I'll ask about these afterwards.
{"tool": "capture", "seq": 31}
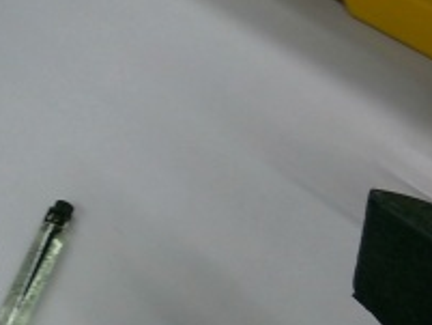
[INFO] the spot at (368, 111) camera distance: 229 mm
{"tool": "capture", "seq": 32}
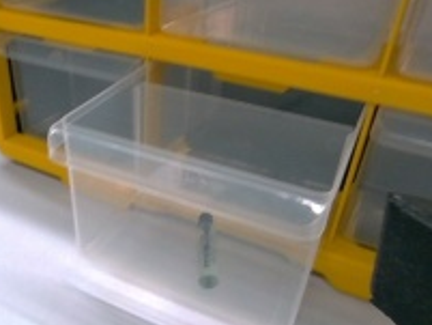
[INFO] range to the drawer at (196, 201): 175 mm
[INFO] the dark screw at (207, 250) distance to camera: 198 mm
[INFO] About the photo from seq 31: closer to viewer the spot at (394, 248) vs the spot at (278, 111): The spot at (394, 248)
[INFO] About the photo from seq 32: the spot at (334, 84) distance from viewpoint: 233 mm
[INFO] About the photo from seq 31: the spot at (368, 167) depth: 211 mm
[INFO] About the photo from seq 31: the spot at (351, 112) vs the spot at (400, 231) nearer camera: The spot at (400, 231)
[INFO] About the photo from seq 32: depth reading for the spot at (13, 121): 342 mm
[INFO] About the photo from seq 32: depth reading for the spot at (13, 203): 310 mm
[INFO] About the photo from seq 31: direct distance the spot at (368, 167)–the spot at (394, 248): 121 mm
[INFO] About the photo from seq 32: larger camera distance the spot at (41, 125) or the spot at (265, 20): The spot at (41, 125)
